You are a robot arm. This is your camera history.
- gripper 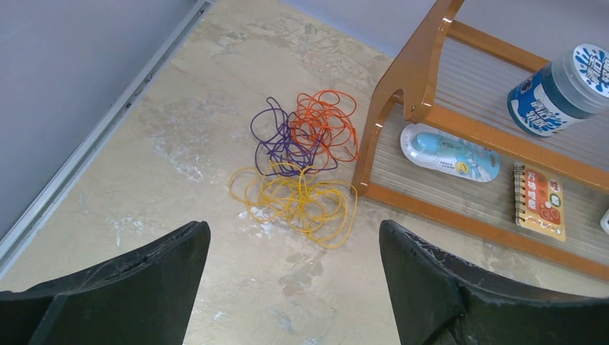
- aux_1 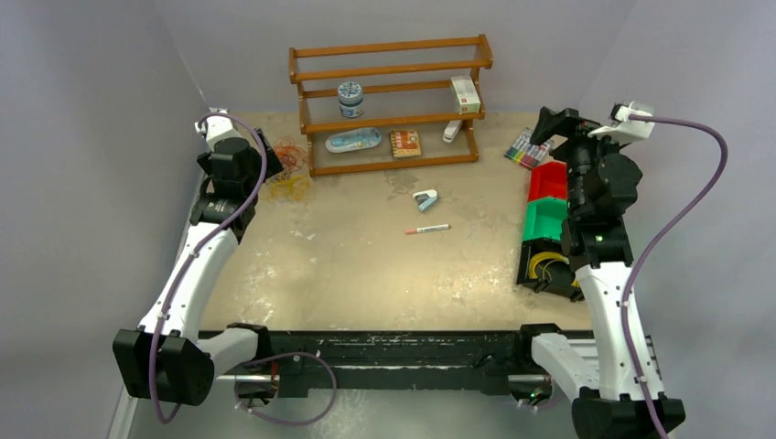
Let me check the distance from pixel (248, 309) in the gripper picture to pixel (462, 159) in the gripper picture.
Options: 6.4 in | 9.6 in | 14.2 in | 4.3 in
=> 14.2 in
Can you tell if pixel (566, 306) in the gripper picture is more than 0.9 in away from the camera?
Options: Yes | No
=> Yes
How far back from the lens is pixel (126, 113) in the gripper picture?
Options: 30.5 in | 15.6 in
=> 15.6 in
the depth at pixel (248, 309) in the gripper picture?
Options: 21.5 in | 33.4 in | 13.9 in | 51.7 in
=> 13.9 in
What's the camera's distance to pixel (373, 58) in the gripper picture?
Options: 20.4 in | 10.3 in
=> 20.4 in
